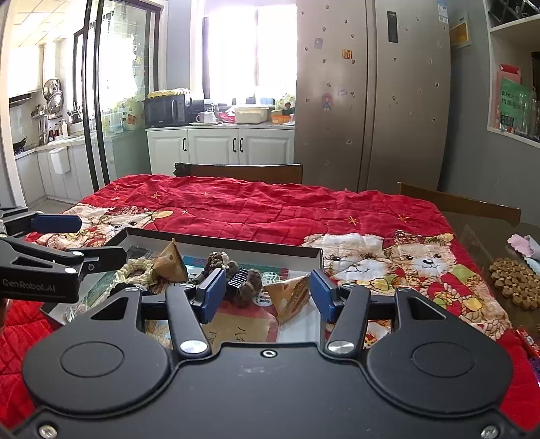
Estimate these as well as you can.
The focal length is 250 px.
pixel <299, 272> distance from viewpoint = 339 mm
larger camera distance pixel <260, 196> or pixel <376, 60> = Pixel <376, 60>
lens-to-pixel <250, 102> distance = 2047 mm
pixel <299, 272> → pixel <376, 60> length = 1294 mm
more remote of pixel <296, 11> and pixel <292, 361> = Pixel <296, 11>
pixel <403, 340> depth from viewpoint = 53 mm
